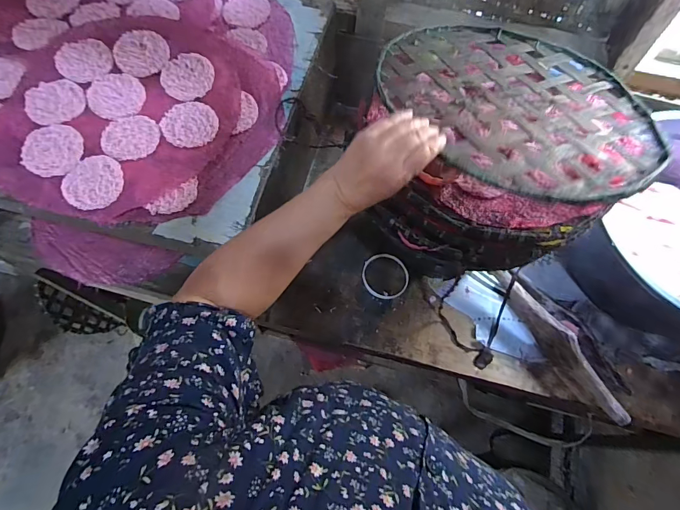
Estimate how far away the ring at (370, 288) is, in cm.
74.8
